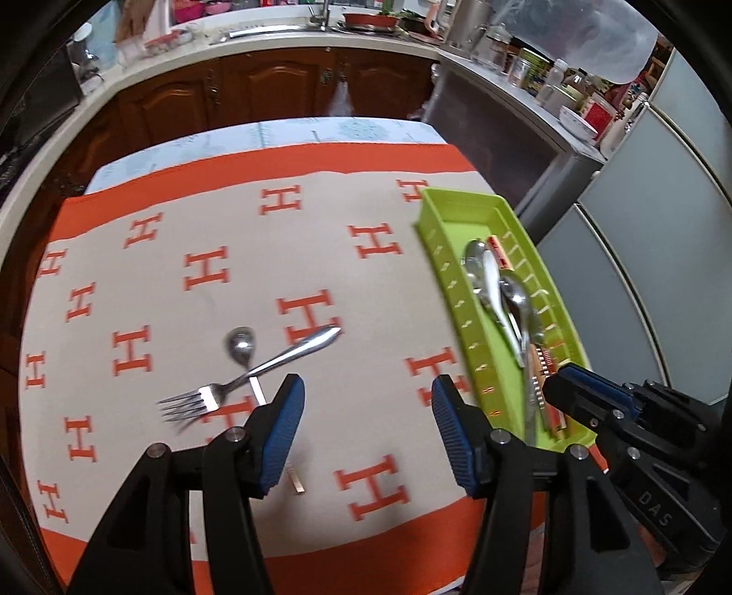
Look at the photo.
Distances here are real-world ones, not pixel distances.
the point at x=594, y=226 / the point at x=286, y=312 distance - 646 millimetres
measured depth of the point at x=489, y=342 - 205 millimetres
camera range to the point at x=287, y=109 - 745 millimetres
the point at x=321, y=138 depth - 374 millimetres
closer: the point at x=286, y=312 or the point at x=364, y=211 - the point at x=286, y=312
